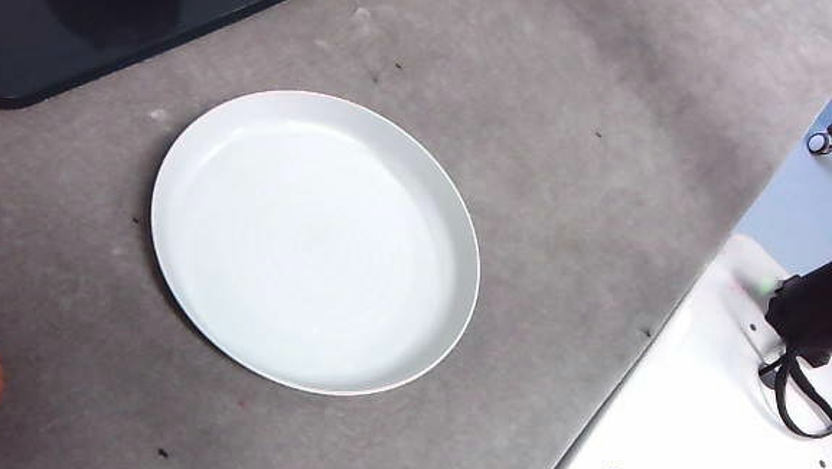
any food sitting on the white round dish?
No, the dish is empty.
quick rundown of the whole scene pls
An empty round white dish with a raised rim sits on a mottled grey surface. Part of a flat dark object shows at the top left, and a bit of something orange is at the left edge. Past the edge of the grey surface on the right there's a white area with a black object and a black strap or cable.
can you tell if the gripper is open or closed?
No, the gripper's fingers aren't clearly visible here, so I can't tell if it's open or closed.
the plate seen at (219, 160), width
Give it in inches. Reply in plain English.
I'd say 7.4 in.
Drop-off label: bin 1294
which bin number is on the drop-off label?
Bin 1294
